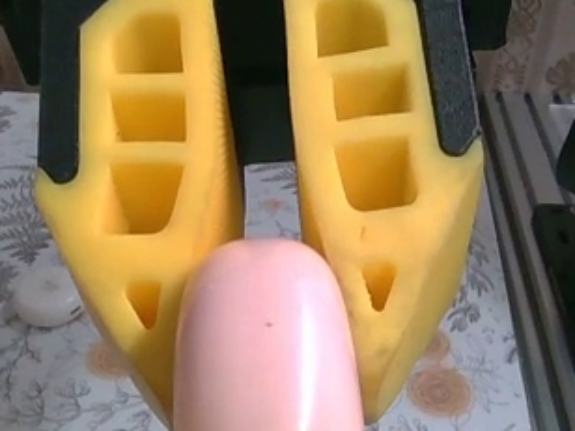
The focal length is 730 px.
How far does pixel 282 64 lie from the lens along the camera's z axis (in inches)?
5.96

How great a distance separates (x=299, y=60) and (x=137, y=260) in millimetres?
37

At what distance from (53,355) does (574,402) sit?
0.33 m

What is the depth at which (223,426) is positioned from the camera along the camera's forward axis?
0.07m

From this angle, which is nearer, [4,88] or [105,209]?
[105,209]

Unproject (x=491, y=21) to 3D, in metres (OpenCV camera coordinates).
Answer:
(0.041, -0.039, 0.150)

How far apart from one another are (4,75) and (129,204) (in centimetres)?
77.9

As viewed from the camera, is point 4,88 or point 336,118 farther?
point 4,88

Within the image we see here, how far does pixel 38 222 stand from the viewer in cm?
57.4

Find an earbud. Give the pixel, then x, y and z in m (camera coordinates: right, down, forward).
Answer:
(49, 299), at (-0.160, 0.056, 0.481)

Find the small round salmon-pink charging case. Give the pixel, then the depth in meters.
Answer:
(273, 394), 0.070 meters

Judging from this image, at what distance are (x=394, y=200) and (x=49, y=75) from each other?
5.4cm

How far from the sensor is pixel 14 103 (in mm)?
736

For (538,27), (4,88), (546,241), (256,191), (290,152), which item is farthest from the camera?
(4,88)

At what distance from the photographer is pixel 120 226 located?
105 millimetres

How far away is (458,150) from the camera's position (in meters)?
0.10

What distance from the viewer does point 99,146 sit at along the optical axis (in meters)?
0.10

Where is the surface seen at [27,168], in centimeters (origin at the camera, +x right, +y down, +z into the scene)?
(-23.1, -4.1, 63.8)

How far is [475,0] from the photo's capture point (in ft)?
0.48
